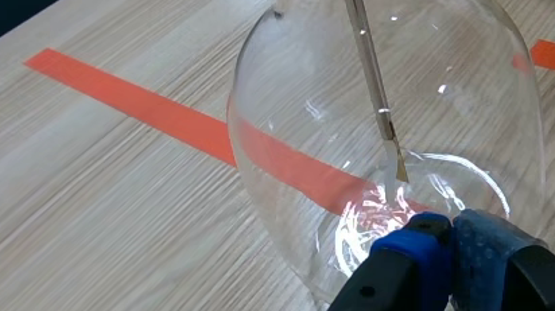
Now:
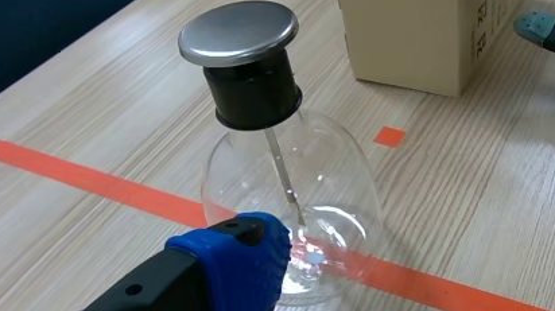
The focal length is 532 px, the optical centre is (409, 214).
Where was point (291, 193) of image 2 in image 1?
[386, 115]
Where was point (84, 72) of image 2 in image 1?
out of view
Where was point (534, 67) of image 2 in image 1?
out of view
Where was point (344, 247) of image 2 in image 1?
hidden
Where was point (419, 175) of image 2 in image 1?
out of view
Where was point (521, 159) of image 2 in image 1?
out of view
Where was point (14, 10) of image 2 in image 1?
out of view
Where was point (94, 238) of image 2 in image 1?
[121, 178]
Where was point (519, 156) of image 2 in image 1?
out of view
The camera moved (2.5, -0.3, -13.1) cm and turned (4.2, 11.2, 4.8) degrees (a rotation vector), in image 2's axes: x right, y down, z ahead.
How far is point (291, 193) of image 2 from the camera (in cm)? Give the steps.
Match in image 1: (386, 115)
Lens distortion: small
Corrected for the turn = (386, 115) rotated by (-4.2, -11.2, -4.8) degrees = (274, 159)
Disparity in y = 159 - 193 = -34 px
Pixels from centre = 159 - 214 = -55 px
Depth = (focal length * move down - pixels from centre * move ahead) / disparity = (532 * (-0.3) - (-55) * (-13.1)) / (-34) = (-159.6 - 720.5) / (-34) = -880.1 / (-34) = 25.9 cm
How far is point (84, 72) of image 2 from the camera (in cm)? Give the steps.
Match in image 1: out of view, so can't triangulate
Depth by eye: about 50.2 cm
